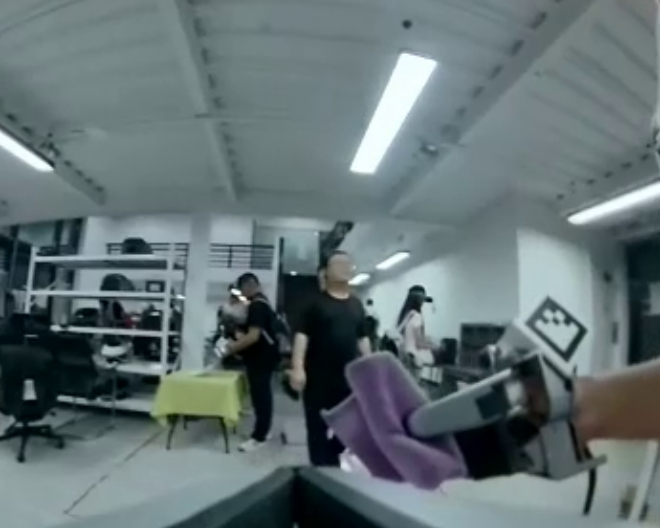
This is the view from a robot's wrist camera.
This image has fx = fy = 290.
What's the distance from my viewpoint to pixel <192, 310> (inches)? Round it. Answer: 131 inches.
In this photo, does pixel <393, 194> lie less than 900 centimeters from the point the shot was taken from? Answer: Yes.
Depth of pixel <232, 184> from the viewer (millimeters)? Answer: 3362 millimeters.
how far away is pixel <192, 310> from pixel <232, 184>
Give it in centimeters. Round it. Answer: 164 centimeters.
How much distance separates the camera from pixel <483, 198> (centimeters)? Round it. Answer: 377 centimeters.
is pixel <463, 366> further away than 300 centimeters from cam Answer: Yes.
